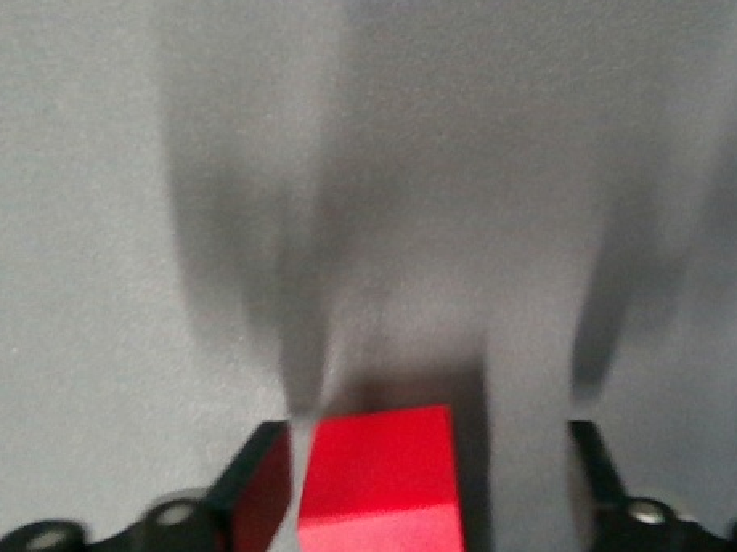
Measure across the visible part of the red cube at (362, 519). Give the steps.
True size ≈ 3.3 cm
Edges: (298, 527), (460, 508)
Size in the image = sqrt((460 - 298)^2 + (527 - 508)^2) = 163 px
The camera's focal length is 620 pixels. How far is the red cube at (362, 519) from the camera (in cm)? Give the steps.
Depth = focal length * true size / size in the image = 620 * 3.3 / 163 = 12.6 cm
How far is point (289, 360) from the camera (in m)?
0.15
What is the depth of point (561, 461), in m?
0.17
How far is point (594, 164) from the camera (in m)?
0.14
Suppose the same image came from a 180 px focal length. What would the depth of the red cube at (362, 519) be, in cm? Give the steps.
Depth = focal length * true size / size in the image = 180 * 3.3 / 163 = 3.6 cm
